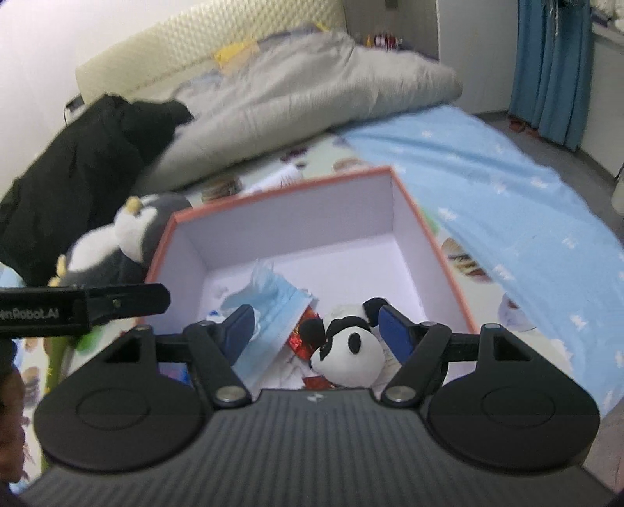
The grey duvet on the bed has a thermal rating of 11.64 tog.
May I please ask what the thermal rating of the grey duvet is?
11.64 tog
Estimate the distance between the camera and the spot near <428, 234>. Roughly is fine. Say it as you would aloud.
twenty-six centimetres
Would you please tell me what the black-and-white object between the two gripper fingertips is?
A panda plush toy
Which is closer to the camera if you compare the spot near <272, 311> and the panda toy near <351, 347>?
the panda toy
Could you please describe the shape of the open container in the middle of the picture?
It is rectangular with an open top.
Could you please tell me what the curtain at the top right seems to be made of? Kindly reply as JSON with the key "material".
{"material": "fabric"}
